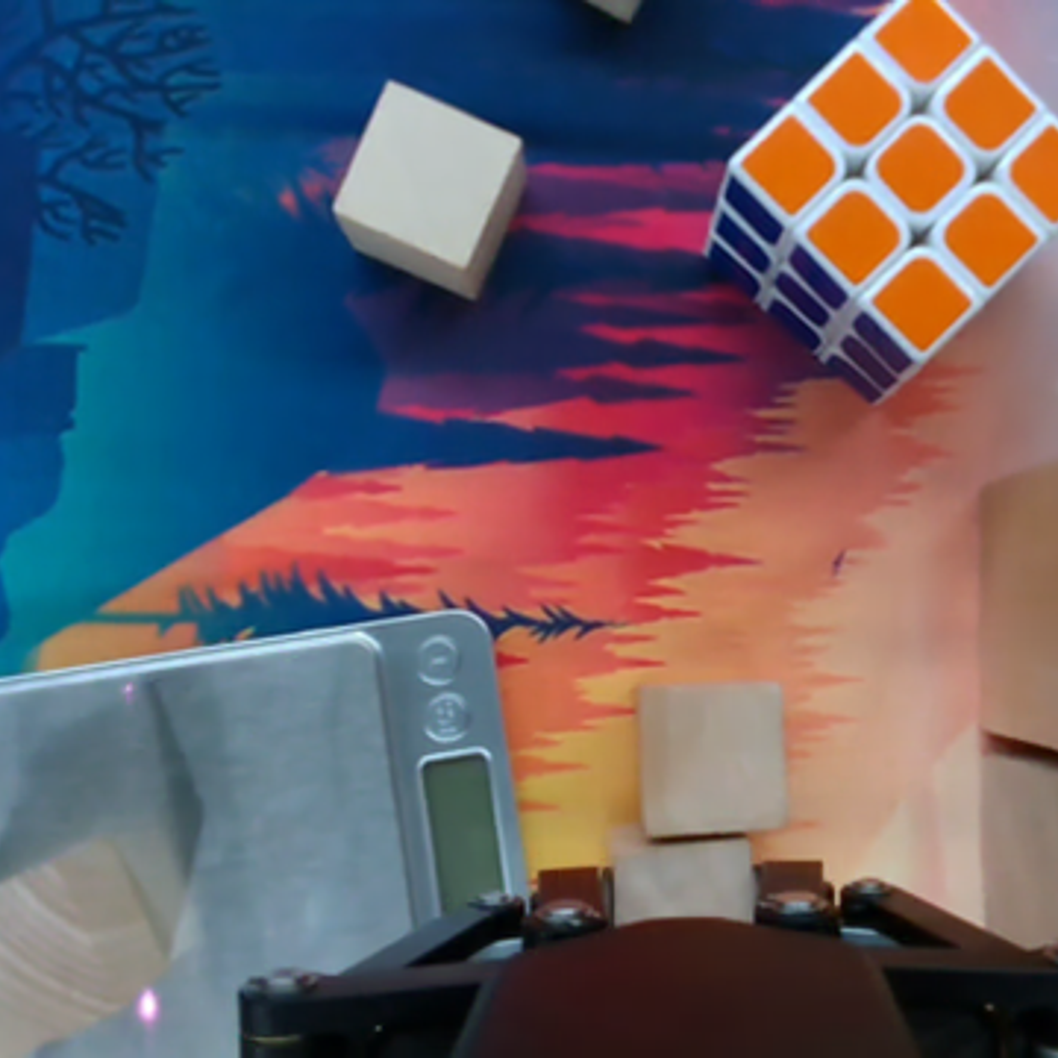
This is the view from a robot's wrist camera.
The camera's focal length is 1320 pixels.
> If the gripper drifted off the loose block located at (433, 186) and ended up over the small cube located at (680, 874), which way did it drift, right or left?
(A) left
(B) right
(B) right
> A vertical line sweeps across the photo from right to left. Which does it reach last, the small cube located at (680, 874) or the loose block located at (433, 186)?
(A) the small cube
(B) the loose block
(B) the loose block
